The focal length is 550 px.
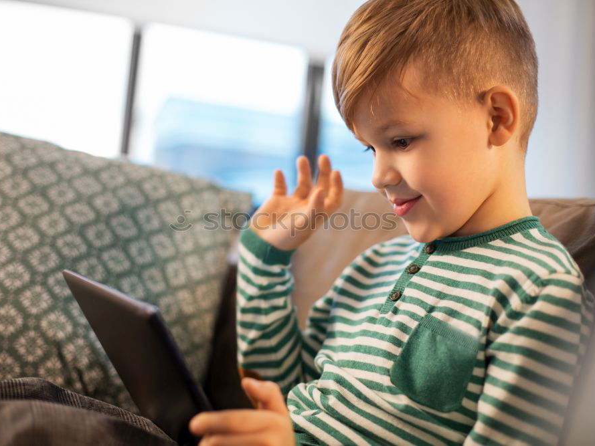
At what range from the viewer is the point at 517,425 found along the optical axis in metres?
0.53

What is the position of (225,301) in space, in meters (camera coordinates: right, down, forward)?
(-0.14, 0.15, 1.06)

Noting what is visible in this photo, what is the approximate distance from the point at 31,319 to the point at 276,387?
0.53 meters

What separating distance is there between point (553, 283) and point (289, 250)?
15.9 inches

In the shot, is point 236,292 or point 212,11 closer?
point 236,292

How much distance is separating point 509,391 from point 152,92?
3262mm

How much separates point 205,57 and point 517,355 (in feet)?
10.7

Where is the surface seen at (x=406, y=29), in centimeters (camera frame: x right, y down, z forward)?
(13, -23, 64)

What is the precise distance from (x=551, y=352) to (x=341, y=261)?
0.50 meters

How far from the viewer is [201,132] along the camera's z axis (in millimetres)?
3744

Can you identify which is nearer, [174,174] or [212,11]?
[174,174]

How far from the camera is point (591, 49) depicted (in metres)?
2.39

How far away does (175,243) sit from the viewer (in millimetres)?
1006

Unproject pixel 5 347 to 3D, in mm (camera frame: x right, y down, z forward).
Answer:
(-448, 191, 828)

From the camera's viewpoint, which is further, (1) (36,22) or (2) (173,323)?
(1) (36,22)

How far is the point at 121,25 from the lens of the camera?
3.31m

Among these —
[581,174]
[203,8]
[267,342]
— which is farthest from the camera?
[203,8]

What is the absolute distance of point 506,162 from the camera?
667 mm

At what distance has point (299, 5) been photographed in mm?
3150

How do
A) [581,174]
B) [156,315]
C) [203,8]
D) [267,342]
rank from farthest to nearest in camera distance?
1. [203,8]
2. [581,174]
3. [267,342]
4. [156,315]

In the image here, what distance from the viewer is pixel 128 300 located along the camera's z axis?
0.52m

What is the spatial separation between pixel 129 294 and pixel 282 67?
289 centimetres

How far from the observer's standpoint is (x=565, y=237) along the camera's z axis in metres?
0.76
